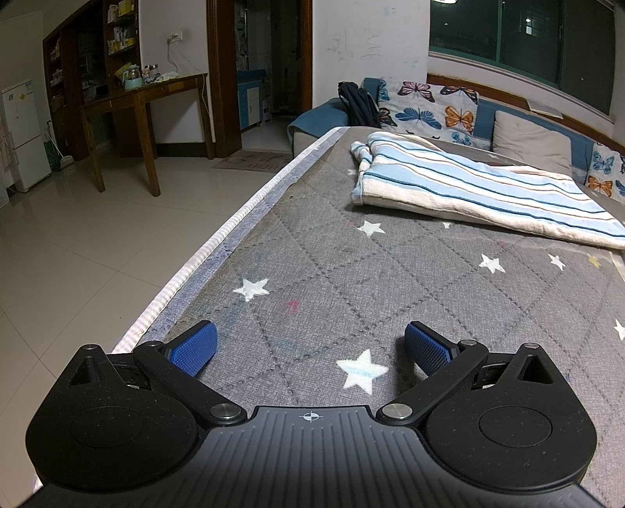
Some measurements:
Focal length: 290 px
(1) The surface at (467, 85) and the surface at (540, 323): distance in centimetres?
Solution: 203 cm.
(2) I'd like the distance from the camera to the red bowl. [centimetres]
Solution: The camera can't see the red bowl from here.
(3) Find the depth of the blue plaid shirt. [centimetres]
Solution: I can't find the blue plaid shirt in this picture.
